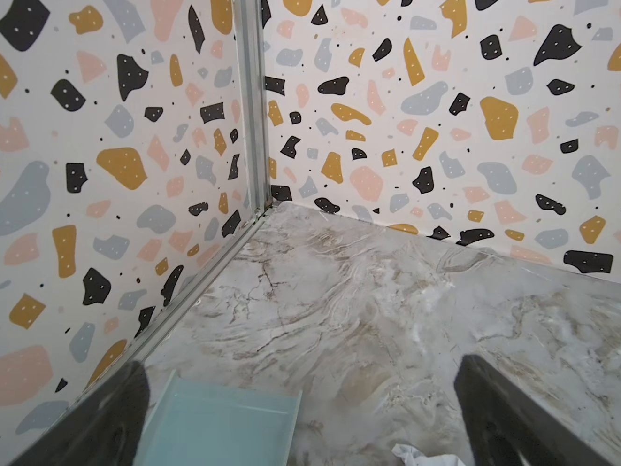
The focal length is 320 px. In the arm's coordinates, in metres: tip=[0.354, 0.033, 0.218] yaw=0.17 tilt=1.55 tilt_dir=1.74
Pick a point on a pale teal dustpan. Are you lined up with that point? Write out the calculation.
Pale teal dustpan: at (211, 423)
Where the gripper would land if lowered vertically: below the image
Error right in the image ≈ -0.075 m
Error up in the image ≈ 0.104 m
Image right, in the arm's axes = (cos(yaw), sin(yaw)) = (cos(0.17), sin(0.17)) = (0.986, 0.169)
Image up, in the arm's axes = (-sin(yaw), cos(yaw)) = (-0.169, 0.986)
Move = error right × image right + error up × image up = -0.075 × (0.986, 0.169) + 0.104 × (-0.169, 0.986) = (-0.092, 0.090) m
Goal = tip + move = (0.354, 0.033) + (-0.092, 0.090) = (0.262, 0.123) m
Distance to move = √((-0.092)² + 0.090²) = 0.129 m
Lined up (within 0.02 m)? 0.129 ≥ 0.02, so no
